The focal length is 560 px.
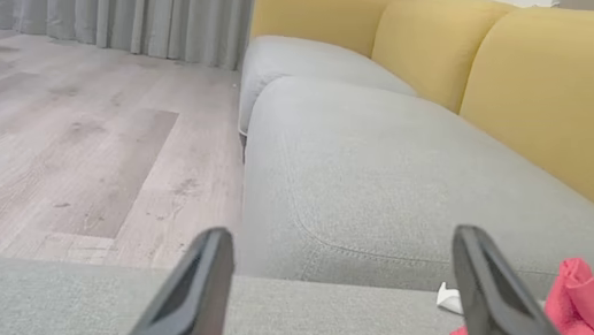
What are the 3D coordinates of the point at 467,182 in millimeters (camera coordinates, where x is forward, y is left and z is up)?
(787, -243, -22)

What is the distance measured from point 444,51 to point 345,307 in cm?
153.7

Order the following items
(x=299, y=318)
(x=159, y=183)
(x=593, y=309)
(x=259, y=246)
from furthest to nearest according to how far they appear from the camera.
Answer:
1. (x=159, y=183)
2. (x=259, y=246)
3. (x=299, y=318)
4. (x=593, y=309)

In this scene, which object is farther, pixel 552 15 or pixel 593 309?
pixel 552 15

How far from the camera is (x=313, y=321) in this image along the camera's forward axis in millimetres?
367

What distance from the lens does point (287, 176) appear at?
806 mm

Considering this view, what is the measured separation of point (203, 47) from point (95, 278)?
3.23m

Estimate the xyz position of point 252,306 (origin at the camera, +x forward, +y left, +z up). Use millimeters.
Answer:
(374, 30, -93)

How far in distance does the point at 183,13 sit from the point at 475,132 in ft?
8.39

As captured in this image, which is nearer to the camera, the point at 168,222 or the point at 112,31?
the point at 168,222

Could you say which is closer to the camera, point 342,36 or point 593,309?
point 593,309

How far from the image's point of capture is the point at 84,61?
2.92 metres

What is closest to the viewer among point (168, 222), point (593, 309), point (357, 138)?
point (593, 309)

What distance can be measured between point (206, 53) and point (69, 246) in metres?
2.51

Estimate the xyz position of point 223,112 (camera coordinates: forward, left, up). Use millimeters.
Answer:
(2421, 306, 230)

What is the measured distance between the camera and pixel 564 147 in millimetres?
1101

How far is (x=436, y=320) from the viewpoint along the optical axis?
39.3cm

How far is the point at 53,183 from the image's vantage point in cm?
143.5

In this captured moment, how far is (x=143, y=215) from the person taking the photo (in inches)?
52.81

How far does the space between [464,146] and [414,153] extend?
0.628 feet

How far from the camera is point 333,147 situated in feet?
2.90

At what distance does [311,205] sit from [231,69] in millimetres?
2911

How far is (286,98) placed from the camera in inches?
50.13
